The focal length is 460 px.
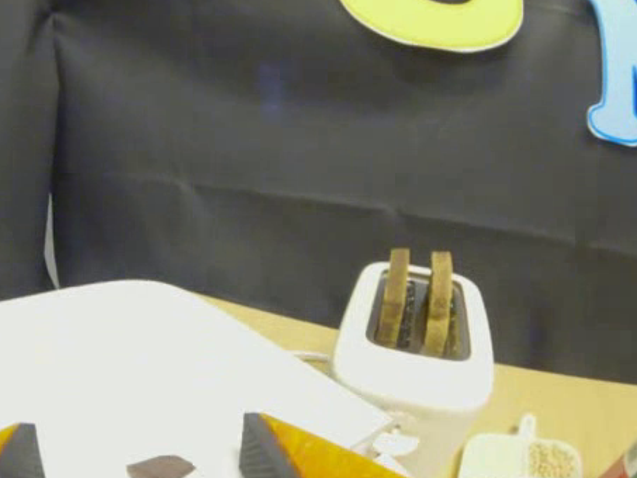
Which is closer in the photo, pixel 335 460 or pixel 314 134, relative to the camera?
pixel 335 460

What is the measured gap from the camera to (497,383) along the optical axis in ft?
1.864

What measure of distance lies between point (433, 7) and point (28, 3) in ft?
2.389

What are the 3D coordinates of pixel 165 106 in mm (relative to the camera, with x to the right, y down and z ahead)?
(-247, -259, 697)

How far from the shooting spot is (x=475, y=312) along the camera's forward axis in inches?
15.98

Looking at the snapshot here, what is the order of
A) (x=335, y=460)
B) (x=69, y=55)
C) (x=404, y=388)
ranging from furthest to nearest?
(x=69, y=55), (x=404, y=388), (x=335, y=460)

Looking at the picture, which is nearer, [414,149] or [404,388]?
[404,388]

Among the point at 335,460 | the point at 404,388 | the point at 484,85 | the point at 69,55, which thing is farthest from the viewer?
the point at 69,55

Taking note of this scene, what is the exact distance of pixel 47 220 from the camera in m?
0.808

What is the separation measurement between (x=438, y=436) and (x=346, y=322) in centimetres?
13.7

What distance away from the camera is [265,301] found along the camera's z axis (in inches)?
31.01

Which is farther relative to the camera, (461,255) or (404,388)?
(461,255)

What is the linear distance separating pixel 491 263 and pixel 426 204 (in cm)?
15.2

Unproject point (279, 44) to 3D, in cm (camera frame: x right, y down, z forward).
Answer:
(-3.7, -33.5, 63.4)

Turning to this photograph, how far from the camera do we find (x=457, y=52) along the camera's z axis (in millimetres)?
594

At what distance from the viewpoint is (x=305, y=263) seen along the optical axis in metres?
0.751

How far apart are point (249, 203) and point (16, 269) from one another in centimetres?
51.1

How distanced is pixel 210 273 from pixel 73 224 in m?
0.319

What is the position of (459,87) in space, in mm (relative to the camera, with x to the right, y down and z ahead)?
(228, -239, 615)

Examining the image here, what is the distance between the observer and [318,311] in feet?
2.544

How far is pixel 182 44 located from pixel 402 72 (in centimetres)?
36.0

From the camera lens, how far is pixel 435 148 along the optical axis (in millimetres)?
654

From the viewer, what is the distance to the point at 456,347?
0.354 m
